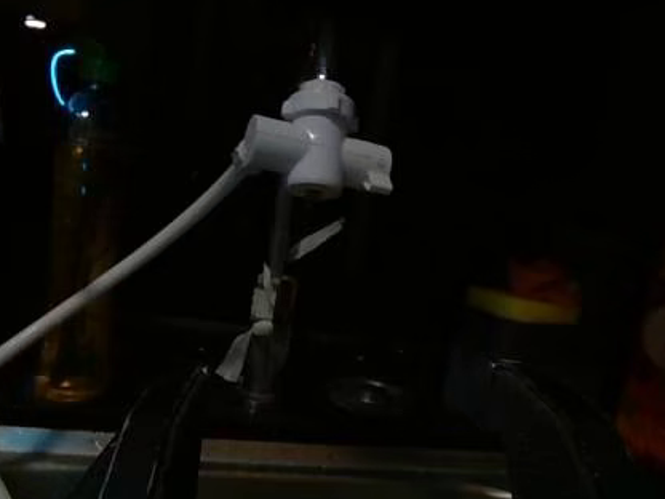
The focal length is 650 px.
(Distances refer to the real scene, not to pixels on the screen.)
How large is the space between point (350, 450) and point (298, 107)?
0.284 m

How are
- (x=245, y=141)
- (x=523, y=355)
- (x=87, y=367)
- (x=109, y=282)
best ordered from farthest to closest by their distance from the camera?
(x=523, y=355) → (x=87, y=367) → (x=109, y=282) → (x=245, y=141)

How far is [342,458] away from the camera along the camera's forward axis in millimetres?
497

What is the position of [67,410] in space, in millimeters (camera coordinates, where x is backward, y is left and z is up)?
(-468, 198, -120)

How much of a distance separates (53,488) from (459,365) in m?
0.352

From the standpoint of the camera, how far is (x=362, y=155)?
1.157ft

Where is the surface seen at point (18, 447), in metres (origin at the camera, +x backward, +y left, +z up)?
(-0.431, 0.219, -0.137)

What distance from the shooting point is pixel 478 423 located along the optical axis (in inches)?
22.48

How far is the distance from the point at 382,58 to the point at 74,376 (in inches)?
14.34

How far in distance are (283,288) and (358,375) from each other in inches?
5.44

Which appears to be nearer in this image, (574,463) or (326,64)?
(574,463)

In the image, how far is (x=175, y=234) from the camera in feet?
1.364

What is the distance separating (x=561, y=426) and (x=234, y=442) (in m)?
0.431

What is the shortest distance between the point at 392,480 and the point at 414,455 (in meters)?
0.036

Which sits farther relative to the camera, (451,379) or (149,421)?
(451,379)

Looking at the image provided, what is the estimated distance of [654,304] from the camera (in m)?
0.544

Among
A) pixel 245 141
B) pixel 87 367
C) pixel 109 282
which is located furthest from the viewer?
pixel 87 367

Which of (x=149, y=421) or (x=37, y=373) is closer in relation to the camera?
(x=149, y=421)

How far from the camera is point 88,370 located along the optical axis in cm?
48.2

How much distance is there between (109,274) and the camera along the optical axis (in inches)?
16.55

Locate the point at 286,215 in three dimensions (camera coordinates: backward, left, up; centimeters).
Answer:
(-51.1, 3.6, 2.7)

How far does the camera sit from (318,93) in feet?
1.152

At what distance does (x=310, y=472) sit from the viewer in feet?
1.569
